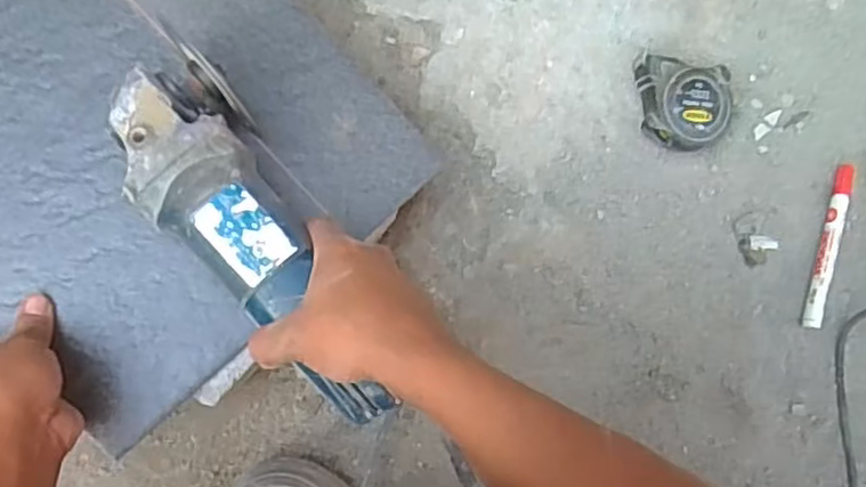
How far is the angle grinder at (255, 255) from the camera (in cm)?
47.6
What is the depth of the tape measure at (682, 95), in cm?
62.0
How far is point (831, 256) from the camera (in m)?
0.65
